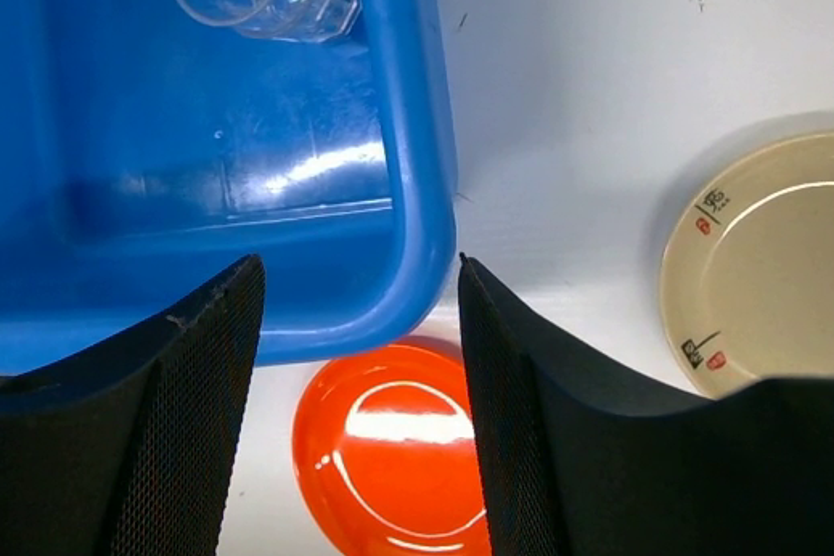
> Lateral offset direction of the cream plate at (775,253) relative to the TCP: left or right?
For the cream plate at (775,253), it's right.
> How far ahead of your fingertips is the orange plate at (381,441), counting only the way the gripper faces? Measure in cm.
It's 4.9 centimetres.
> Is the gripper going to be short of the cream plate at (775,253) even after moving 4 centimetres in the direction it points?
yep
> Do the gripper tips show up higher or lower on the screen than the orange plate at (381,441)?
In the picture, the gripper tips appear higher than the orange plate at (381,441).
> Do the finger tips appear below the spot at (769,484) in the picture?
Nope.
